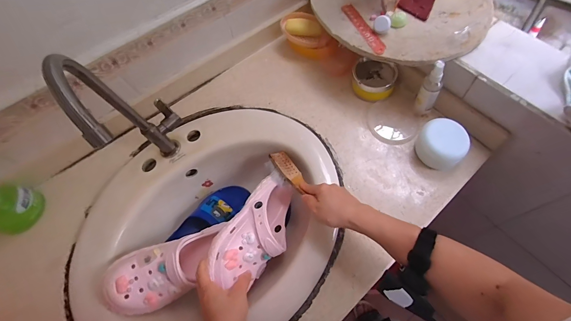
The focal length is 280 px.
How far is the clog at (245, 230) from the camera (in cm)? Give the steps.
Opposite edges: (291, 186), (212, 281)
Real span ~ 22.7 cm
Span in the image = sqrt((291 - 212)**2 + (281 - 186)**2) = 124 px
Distance = focal length * real span / span in the image = 280 * 22.7 / 124 = 51.3 cm
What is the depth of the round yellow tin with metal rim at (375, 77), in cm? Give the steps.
Opposite edges: (351, 79), (397, 79)
Real span ~ 10.3 cm
Span in the image = 397 - 351 = 46 px
Distance = focal length * real span / span in the image = 280 * 10.3 / 46 = 62.7 cm
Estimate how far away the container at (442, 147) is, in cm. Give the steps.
Opposite edges: (414, 144), (470, 144)
Real span ~ 11.1 cm
Span in the image = 470 - 414 = 56 px
Distance = focal length * real span / span in the image = 280 * 11.1 / 56 = 55.5 cm
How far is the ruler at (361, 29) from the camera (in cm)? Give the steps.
Opposite edges: (346, 4), (383, 53)
Real span ~ 12.4 cm
Span in the image = sqrt((383 - 346)**2 + (53 - 4)**2) = 61 px
Distance = focal length * real span / span in the image = 280 * 12.4 / 61 = 56.9 cm
